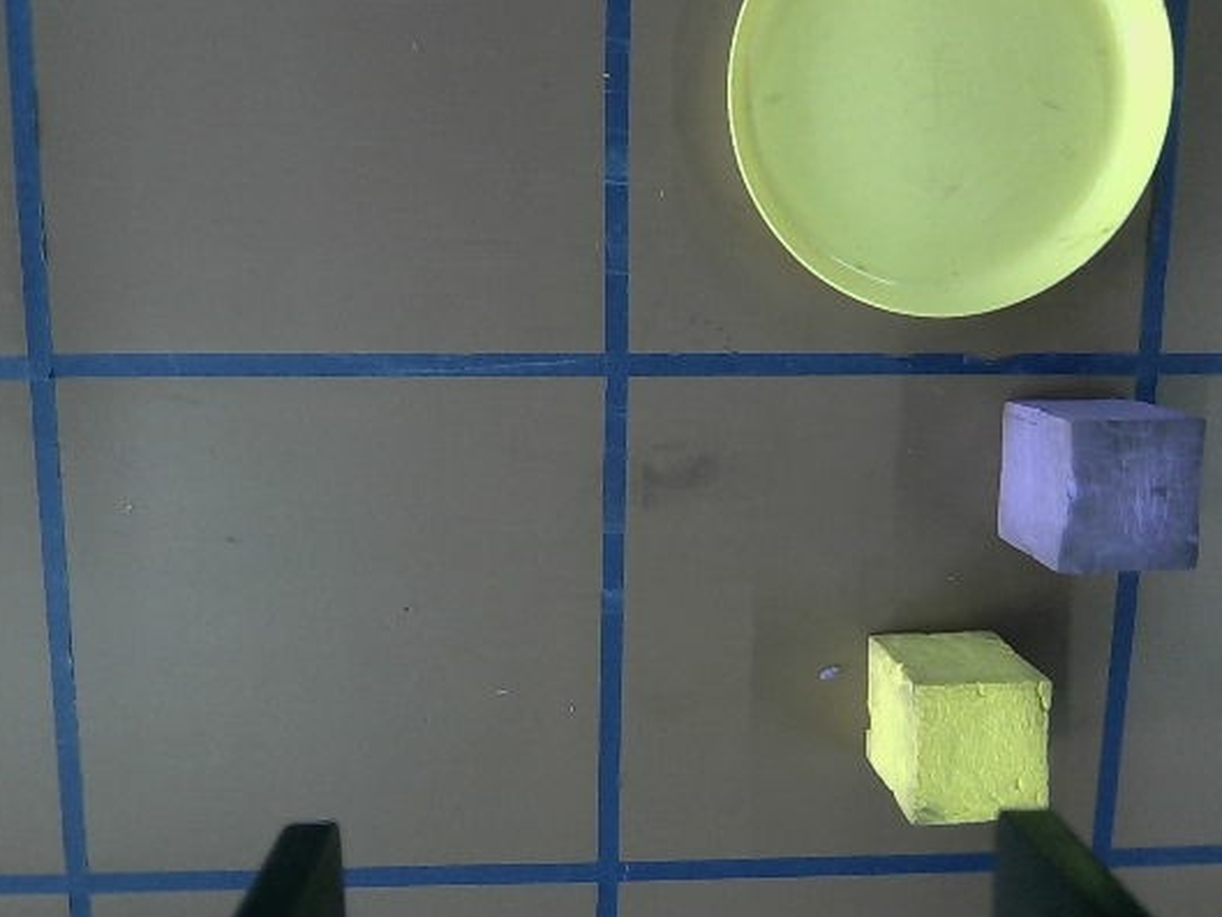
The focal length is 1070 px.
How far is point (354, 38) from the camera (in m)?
0.437
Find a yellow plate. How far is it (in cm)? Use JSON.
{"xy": [952, 49], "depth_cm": 44.9}
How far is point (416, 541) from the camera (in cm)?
47.3
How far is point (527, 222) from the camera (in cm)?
45.3
